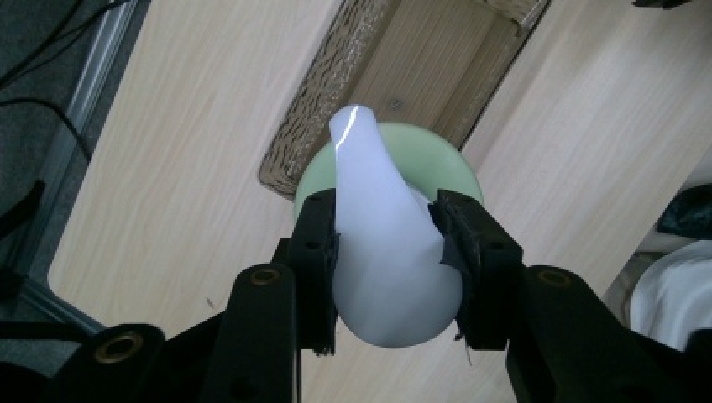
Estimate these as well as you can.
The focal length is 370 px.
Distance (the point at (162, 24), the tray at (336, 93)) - 22 centimetres.
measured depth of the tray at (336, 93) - 39 centimetres.
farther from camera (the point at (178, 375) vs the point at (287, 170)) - The point at (287, 170).
